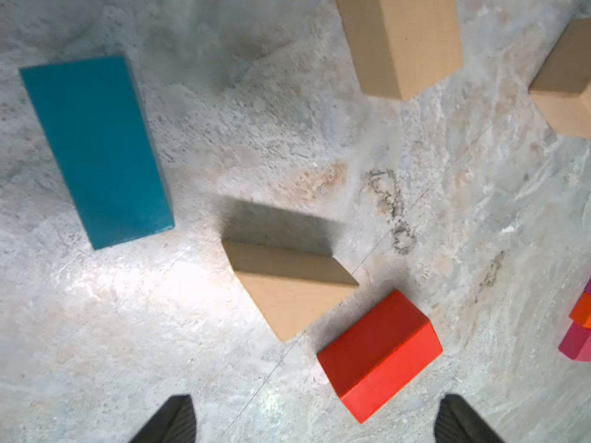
1. Placing cropped thumbnails of the teal block at (83, 95) and the red block at (387, 347) side by side in their original left-to-right order, which would be at the left end, the red block at (387, 347) or the teal block at (83, 95)?
Options: the red block | the teal block
the teal block
2. Keeping the red block at (387, 347) visible while masking the teal block at (83, 95), from which side of the image should a card slide in: right or left?
Options: right | left
left
